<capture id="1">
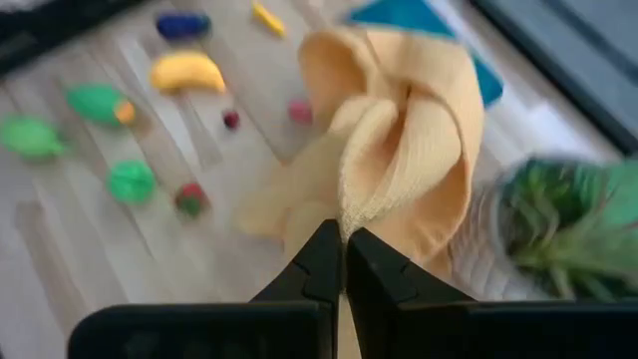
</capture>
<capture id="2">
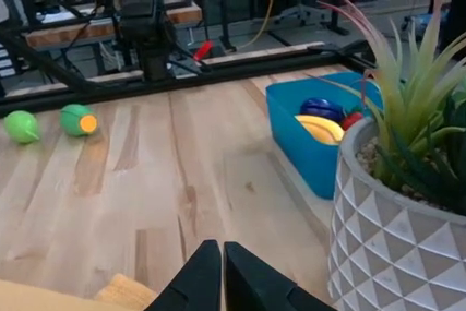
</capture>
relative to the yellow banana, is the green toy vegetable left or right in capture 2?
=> left
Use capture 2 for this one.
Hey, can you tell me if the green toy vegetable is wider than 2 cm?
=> yes
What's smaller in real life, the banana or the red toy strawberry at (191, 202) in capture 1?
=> the red toy strawberry
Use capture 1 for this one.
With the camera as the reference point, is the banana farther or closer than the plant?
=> farther
